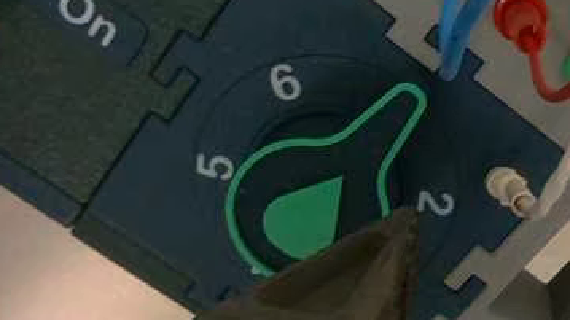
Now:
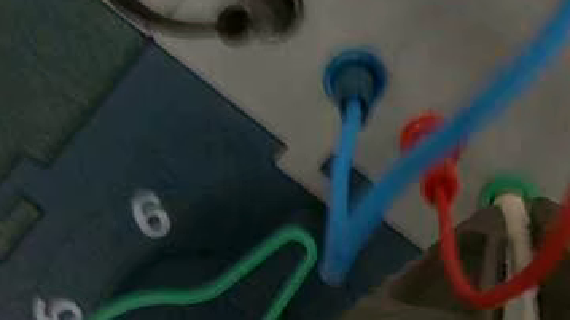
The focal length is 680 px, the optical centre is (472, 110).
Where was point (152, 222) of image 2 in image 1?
[285, 87]
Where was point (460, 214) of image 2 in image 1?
[550, 69]
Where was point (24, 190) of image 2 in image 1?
[183, 60]
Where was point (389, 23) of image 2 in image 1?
out of view
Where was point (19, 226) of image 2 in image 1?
[181, 92]
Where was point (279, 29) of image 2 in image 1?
out of view
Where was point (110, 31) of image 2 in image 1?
out of view
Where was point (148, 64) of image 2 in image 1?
out of view
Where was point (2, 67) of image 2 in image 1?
out of view
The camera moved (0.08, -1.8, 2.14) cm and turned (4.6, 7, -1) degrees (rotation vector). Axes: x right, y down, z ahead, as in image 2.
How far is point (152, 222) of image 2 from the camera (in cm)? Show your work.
Same point in image 1: (285, 87)
Lens distortion: small
Corrected for the turn = (285, 87) rotated by (-4.6, -7, 1) degrees = (192, 138)
Shift in y = 138 - 222 = -84 px
Pixels from centre = 138 - 110 = 28 px
Depth = (focal length · move down - pixels from centre · move ahead) / shift = (680 · (-1.8) - 28 · 2.14) / (-84) = (-1224 - 59.92) / (-84) = -1283.92 / (-84) = 15.3 cm
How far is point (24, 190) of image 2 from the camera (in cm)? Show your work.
Same point in image 1: (183, 60)
Lens distortion: small
Corrected for the turn = (183, 60) rotated by (-4.6, -7, 1) degrees = (81, 107)
Shift in y = 107 - 190 = -83 px
Pixels from centre = 107 - 110 = -3 px
Depth = (focal length · move down - pixels from centre · move ahead) / shift = (680 · (-1.8) - (-3) · 2.14) / (-83) = (-1224 - (-6.42)) / (-83) = -1217.58 / (-83) = 14.7 cm
